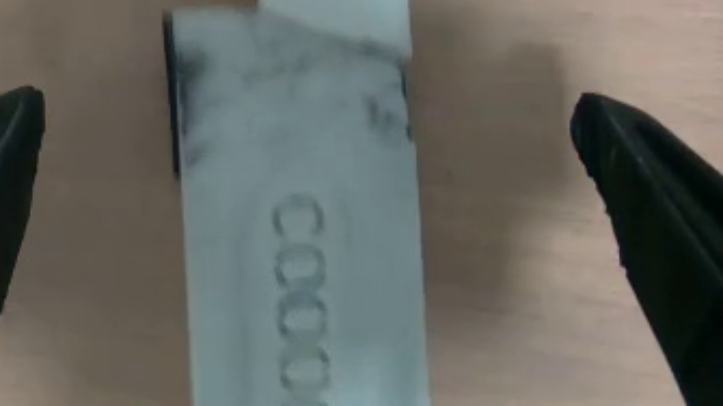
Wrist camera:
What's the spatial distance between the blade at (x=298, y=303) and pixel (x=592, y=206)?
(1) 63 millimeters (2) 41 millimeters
1
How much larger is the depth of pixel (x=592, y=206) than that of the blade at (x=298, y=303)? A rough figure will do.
22 millimeters.
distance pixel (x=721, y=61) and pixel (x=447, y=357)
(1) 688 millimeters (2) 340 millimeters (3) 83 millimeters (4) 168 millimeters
3
